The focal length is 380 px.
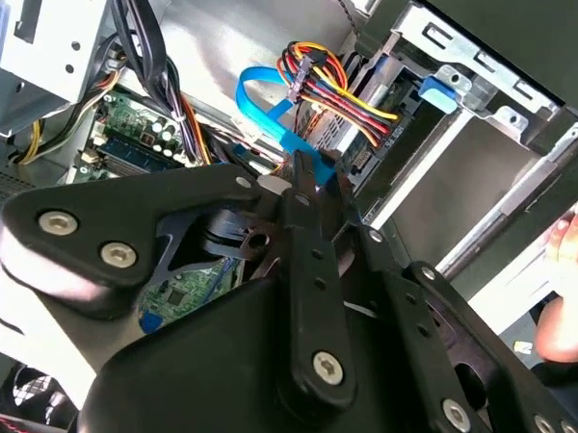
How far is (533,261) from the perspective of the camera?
0.42 metres

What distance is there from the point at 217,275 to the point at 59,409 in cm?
17.4

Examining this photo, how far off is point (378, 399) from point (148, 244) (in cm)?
5.5

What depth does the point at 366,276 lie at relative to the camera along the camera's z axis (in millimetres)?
112

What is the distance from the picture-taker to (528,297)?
450 mm

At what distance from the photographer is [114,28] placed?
214 mm

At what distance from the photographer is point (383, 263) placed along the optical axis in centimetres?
11.8

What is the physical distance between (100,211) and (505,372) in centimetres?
10.3

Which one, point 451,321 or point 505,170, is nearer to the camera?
point 451,321

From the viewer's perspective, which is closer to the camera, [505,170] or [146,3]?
[146,3]

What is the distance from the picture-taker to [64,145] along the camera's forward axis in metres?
0.33

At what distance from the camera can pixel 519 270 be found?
0.43 meters

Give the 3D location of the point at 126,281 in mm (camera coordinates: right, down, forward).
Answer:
(-29, 12, 68)

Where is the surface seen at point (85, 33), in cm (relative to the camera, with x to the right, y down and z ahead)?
(-7.9, -7.1, 14.5)

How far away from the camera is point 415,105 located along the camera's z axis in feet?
0.57

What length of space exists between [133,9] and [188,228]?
126mm

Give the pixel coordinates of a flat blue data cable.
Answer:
(271, 114)

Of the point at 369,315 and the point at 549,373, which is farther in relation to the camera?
the point at 549,373
